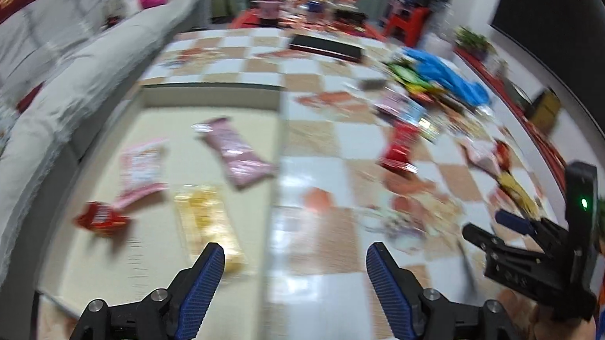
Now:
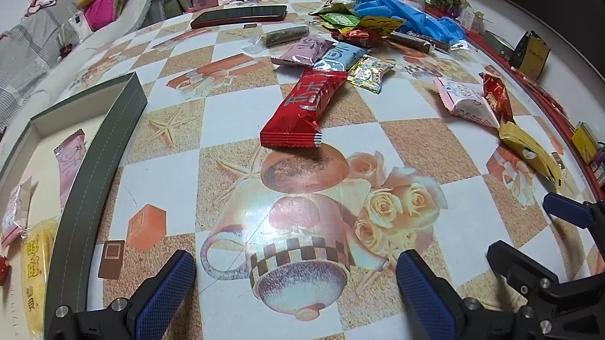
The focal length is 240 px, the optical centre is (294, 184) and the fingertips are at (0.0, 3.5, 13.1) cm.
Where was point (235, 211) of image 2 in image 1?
[372, 199]
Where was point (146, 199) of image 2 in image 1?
[310, 183]
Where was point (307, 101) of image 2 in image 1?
[402, 143]
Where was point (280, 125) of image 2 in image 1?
[392, 156]
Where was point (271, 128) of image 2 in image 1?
[387, 156]
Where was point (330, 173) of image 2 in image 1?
[414, 187]
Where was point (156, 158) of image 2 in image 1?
[310, 157]
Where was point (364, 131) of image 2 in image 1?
[428, 167]
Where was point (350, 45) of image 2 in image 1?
[416, 102]
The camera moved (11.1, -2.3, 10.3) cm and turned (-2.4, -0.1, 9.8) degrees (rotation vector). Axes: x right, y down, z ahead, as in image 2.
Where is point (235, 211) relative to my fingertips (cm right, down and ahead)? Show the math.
In image 1: (372, 199)
Lens distortion: small
Corrected for the turn = (372, 199) rotated by (2.4, 0.1, -9.8) degrees = (373, 175)
Shift in x = 373 − 235 = 138 px
Pixels from centre = 373 − 294 = 79 px
Depth = (focal length × move right − pixels from centre × move ahead) / shift = (240 × 11.1 − 79 × 10.3) / 138 = (2664 − 813.7) / 138 = 1850.3 / 138 = 13.4 cm
Right of the camera = (x − centre x) × depth / focal length = (235 − 294) × 13.4 / 240 = -3.3 cm
Down from the camera = (y − centre y) × depth / focal length = (211 − 184) × 13.4 / 240 = 1.5 cm
From the fingertips = (right, down, depth) − fingertips = (-3.3, 1.5, 13.4) − (0.0, 3.5, 13.1) = (-3.3, -2.0, 0.3) cm
If I closed now, would that point be between the fingertips? maybe
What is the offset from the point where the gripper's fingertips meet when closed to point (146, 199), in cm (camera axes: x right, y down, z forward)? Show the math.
In image 1: (310, 183)
Lens distortion: too large to triangulate
Depth by eye ≈ 13.2 cm
Right of the camera ≈ -9.5 cm
Down from the camera ≈ 0.9 cm
From the fingertips = (right, down, depth) − fingertips = (-9.5, 0.9, 13.2) − (0.0, 3.5, 13.1) = (-9.5, -2.6, 0.1) cm
If I closed now, would that point be between the fingertips? no
